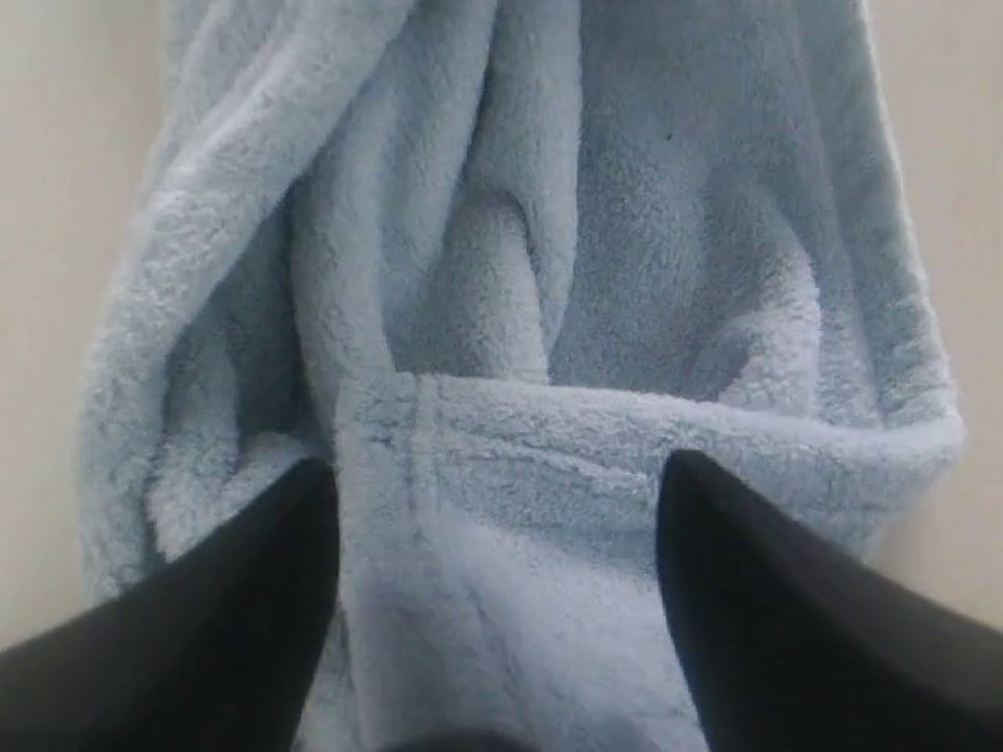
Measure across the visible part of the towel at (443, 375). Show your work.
Physical size ≈ 20.2 cm
Endpoints: (88, 375), (948, 375)
Apparent size = 948 − 88 = 860 px
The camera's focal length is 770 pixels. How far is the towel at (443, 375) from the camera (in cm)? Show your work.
Distance = focal length × physical size / apparent size = 770 × 20.2 / 860 = 18.1 cm
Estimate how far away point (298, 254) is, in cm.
17.3
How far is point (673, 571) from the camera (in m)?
0.11
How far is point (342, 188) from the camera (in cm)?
17.2
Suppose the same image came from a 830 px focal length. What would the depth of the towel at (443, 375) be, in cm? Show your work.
Distance = focal length × physical size / apparent size = 830 × 20.2 / 860 = 19.5 cm
